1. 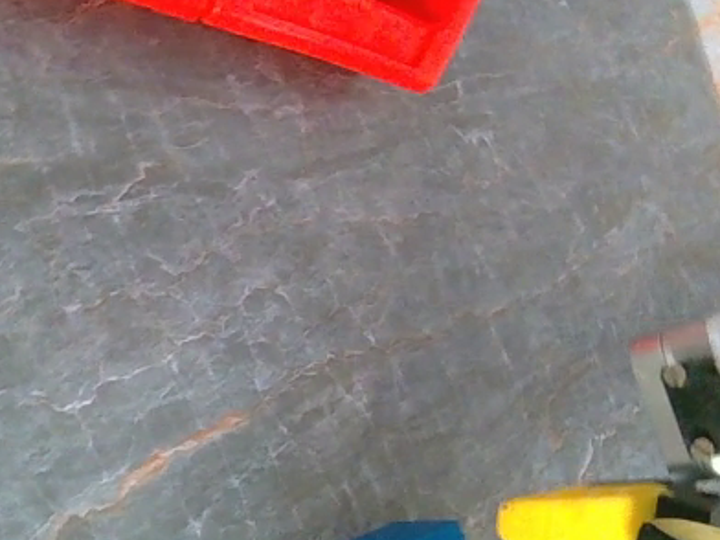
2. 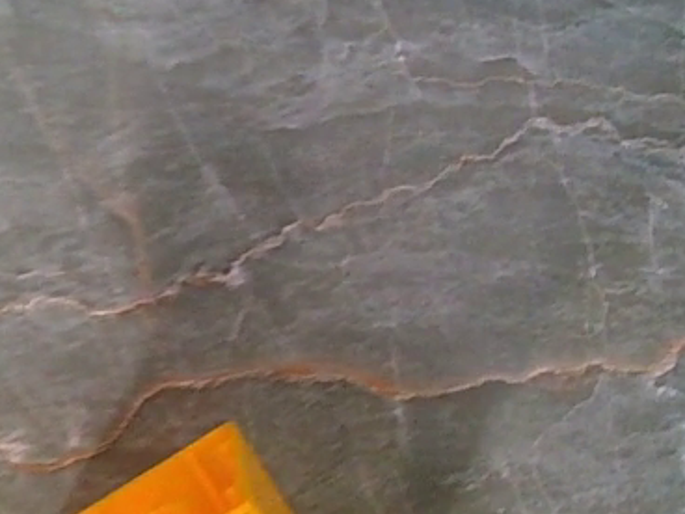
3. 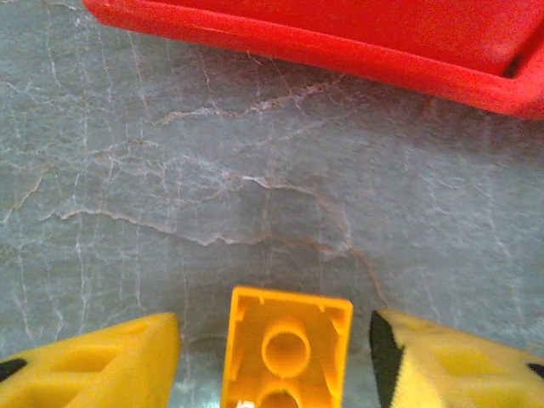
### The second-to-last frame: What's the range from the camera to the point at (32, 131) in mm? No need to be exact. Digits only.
97

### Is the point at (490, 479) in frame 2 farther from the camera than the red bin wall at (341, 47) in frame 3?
yes

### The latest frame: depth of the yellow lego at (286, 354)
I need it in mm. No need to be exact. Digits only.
91

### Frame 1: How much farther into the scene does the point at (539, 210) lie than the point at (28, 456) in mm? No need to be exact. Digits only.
227

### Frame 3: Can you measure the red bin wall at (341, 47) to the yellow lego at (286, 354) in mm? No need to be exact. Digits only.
79

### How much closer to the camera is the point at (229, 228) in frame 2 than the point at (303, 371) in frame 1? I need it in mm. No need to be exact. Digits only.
176

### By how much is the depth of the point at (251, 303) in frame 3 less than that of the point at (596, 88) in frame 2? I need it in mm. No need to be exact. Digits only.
24

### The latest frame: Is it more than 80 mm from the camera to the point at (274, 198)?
yes

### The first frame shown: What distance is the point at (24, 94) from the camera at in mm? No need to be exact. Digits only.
231

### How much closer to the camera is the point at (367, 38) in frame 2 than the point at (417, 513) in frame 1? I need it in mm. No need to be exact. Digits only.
193

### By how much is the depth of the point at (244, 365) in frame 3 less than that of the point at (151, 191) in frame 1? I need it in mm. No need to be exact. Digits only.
164

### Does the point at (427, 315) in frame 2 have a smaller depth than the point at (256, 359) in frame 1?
yes

